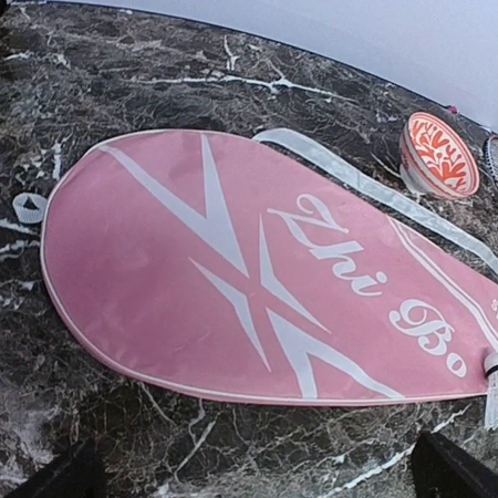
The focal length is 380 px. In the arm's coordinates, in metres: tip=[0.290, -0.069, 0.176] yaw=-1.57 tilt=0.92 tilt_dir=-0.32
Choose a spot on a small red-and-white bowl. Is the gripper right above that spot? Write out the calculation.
Small red-and-white bowl: at (434, 152)
Going straight down, the gripper lands at: (167, 441)
Gap right in the image ≈ 0.295 m
Gap up in the image ≈ 0.313 m
Image right, in the arm's axes = (cos(yaw), sin(yaw)) = (cos(-1.57), sin(-1.57)) = (0.001, -1.000)
Image up, in the arm's axes = (-sin(yaw), cos(yaw)) = (1.000, 0.001)
Move = gap right * image right + gap up * image up = 0.295 * (0.001, -1.000) + 0.313 * (1.000, 0.001) = (0.313, -0.295) m
Target = tip + move = (0.290, -0.069) + (0.313, -0.295) = (0.603, -0.364) m
Distance to move = sqrt(0.313^2 + (-0.295)^2) = 0.430 m
Lined up (within 0.02 m)? 0.430 >= 0.02, so no
